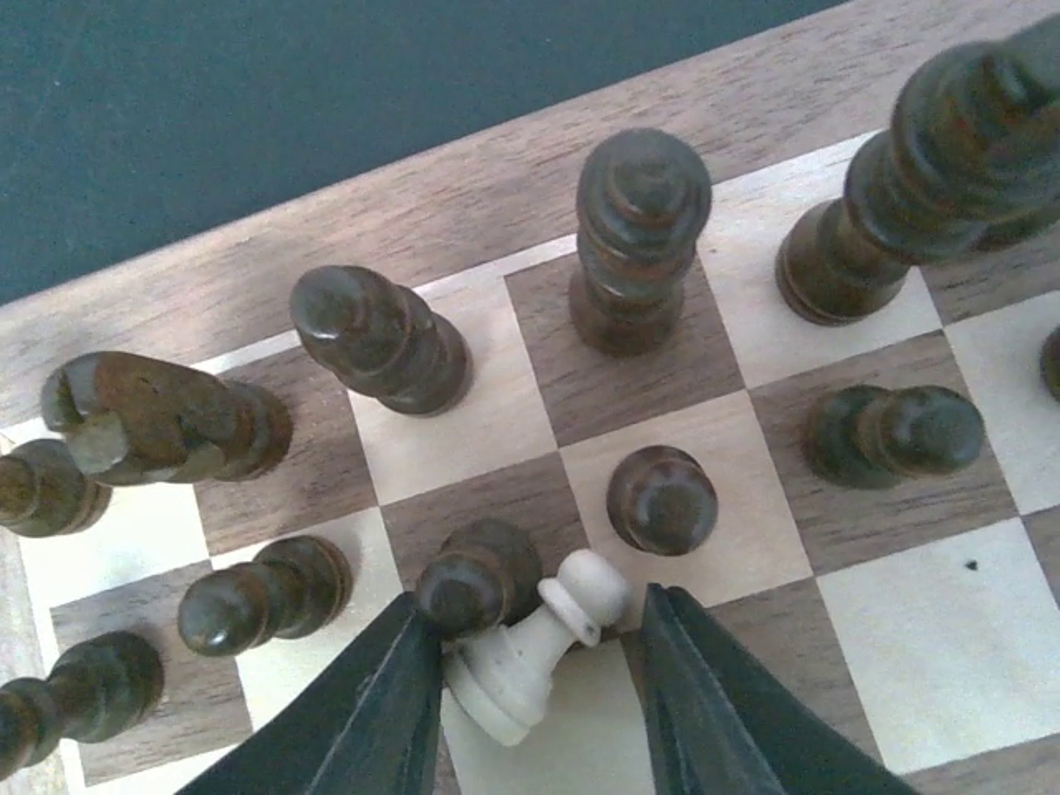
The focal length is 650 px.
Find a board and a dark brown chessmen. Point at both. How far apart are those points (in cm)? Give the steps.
Board: pixel (900, 605), depth ≈ 9.4 cm
Dark brown chessmen: pixel (366, 327), depth ≈ 6.7 cm
Gap across the image ≈ 8.1 cm
Depth gap = 9.4 − 6.7 = 2.7 cm
Total distance = √(gap across the image² + depth gap²) = √(8.1² + 2.7²) = 8.5 cm
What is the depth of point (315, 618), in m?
0.097
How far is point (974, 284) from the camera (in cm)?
9.7
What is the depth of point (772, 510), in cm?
9.8
